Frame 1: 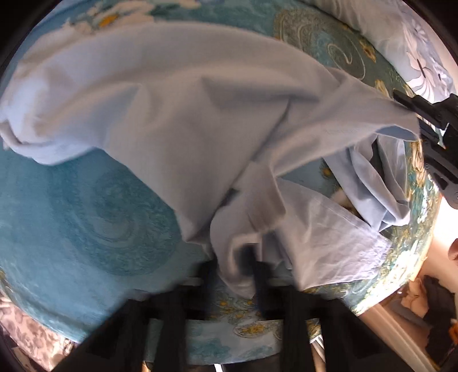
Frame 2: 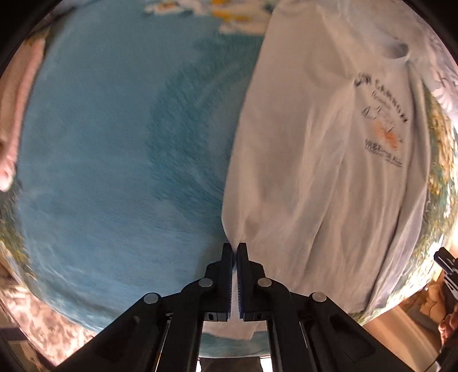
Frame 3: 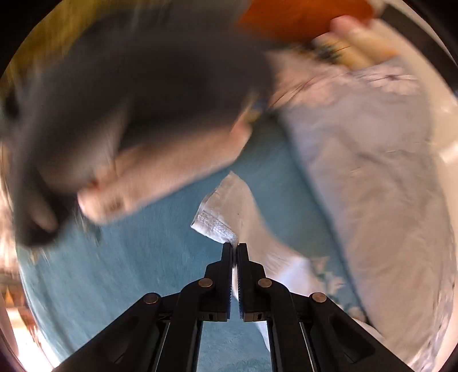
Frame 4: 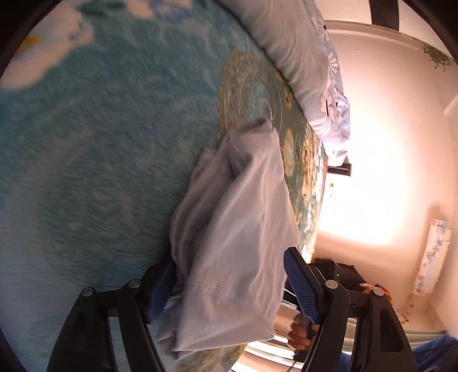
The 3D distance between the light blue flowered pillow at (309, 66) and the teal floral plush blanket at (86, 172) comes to 312 mm.
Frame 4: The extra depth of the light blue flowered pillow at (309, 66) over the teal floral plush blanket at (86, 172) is 137 mm.
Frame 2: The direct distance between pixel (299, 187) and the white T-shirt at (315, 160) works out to 24 mm.
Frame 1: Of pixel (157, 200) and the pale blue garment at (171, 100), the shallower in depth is the pale blue garment at (171, 100).
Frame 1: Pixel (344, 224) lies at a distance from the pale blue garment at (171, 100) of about 161 mm.
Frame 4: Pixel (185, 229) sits 108 mm from the camera.
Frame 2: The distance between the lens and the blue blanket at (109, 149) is 97 mm.
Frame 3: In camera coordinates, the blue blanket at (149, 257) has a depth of 165 mm.
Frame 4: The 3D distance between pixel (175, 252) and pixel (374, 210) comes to 1888 mm.
